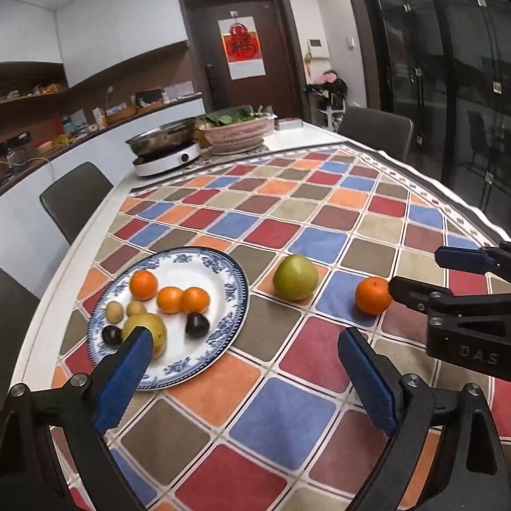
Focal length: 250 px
Let me know the depth of the green fruit at 296,279. Use centimeters. Format: JSON -> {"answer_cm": 24.1}
Let's figure out how wide the green fruit at 296,279 is. Use centimeters. Format: JSON -> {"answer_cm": 4.4}
Compute the depth of the blue-and-white plate at 187,266 in camera coordinates. Use centimeters. Format: JSON -> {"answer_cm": 33.8}
